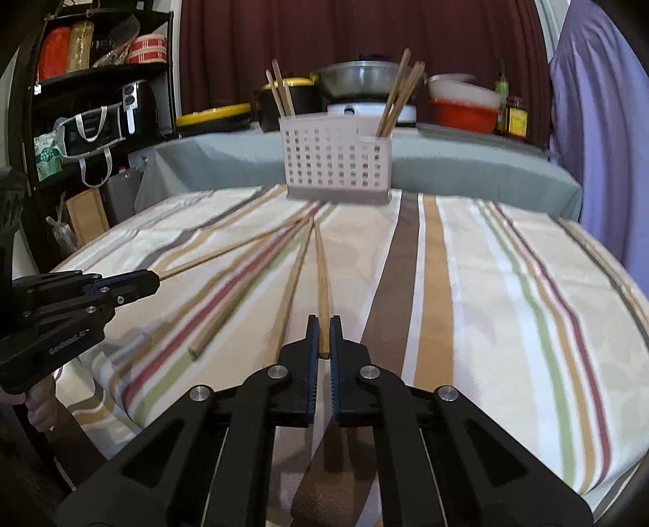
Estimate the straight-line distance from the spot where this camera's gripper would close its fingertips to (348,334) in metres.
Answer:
0.038

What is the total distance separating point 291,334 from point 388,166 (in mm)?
305

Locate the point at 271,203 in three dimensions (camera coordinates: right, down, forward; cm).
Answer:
(-9.3, -10.2, 42.2)

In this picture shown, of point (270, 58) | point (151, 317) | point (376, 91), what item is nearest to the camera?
point (151, 317)

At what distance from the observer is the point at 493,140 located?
1.494 feet

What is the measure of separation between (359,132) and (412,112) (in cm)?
32.7

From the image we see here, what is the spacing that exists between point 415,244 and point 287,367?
8.87 inches

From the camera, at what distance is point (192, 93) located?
3.161ft

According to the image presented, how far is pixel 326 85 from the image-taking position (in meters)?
0.530

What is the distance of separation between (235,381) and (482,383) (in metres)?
0.149

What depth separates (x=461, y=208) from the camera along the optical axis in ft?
1.189

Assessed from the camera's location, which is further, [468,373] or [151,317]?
[151,317]

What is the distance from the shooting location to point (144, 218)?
0.441 meters

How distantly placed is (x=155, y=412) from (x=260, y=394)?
107 millimetres

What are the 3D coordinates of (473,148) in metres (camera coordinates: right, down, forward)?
(0.331, -0.253, 0.445)

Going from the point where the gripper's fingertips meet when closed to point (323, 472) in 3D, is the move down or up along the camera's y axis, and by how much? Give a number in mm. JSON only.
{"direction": "down", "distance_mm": 60}

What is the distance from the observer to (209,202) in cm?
47.0

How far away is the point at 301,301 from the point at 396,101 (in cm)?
28.4

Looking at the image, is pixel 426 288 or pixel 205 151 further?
pixel 205 151

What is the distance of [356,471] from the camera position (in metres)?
0.084

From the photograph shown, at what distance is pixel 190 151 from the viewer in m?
0.663

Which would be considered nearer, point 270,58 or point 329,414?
point 329,414

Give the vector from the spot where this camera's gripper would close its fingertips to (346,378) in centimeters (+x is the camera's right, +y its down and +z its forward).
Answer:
(0.6, 0.2, -5.4)

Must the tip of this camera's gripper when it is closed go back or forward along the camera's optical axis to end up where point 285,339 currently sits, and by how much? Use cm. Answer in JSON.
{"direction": "forward", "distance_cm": 3.2}

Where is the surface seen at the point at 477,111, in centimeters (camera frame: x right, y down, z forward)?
(37.6, -37.3, 45.0)

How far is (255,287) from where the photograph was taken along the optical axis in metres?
0.213

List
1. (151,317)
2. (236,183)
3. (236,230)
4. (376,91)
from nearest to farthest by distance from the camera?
(151,317), (236,230), (376,91), (236,183)
